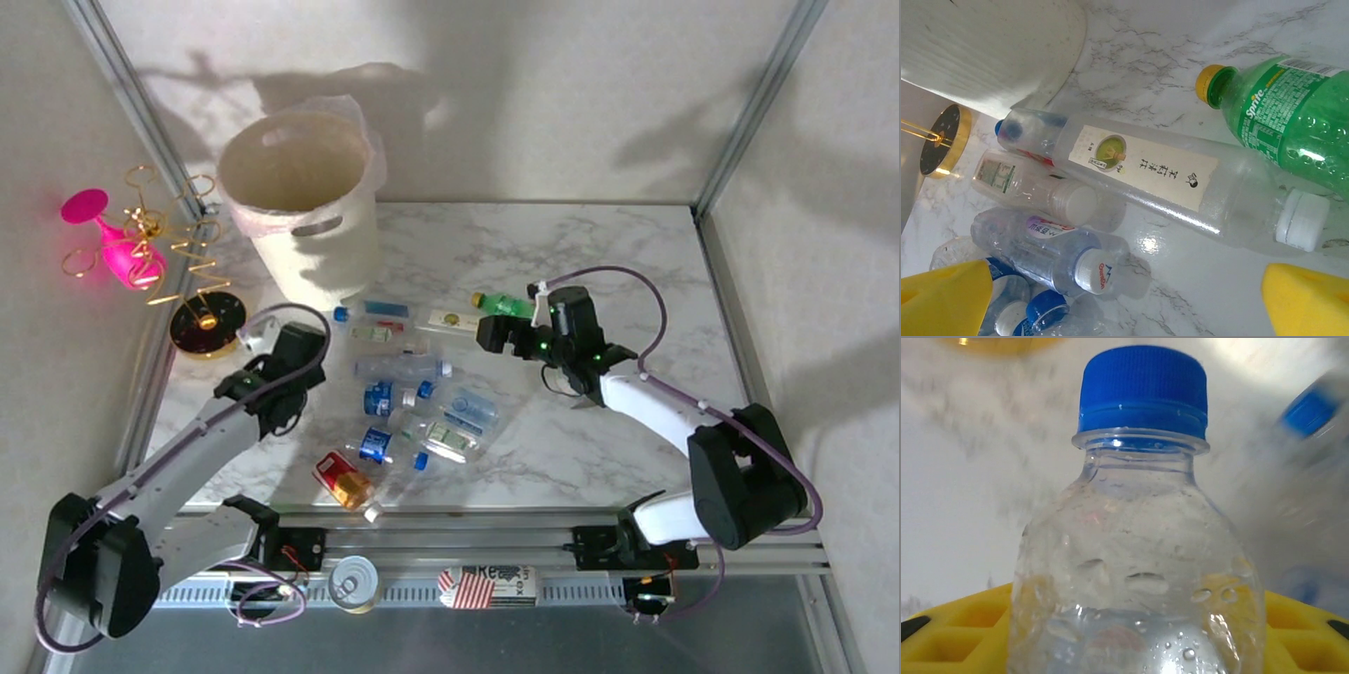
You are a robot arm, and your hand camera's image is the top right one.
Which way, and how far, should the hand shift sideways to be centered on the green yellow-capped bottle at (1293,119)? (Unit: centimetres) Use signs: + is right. 8.4
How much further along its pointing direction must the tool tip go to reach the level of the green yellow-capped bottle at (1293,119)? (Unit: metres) 0.068
